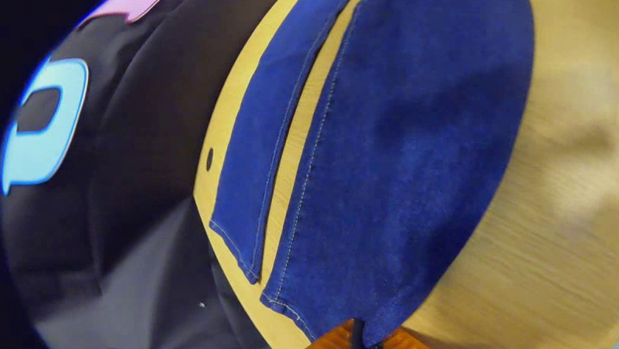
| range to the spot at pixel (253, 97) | 14.5 inches |
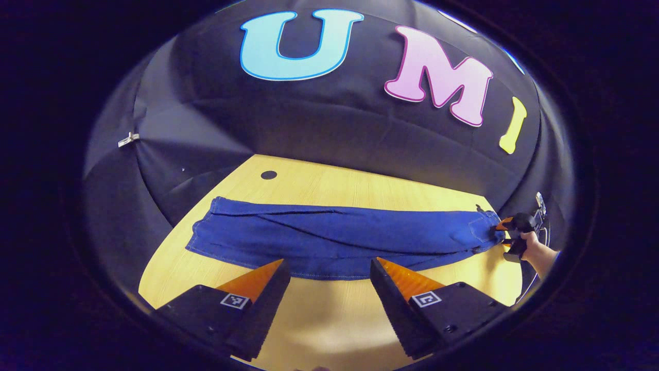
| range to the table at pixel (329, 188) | 20.5 inches |
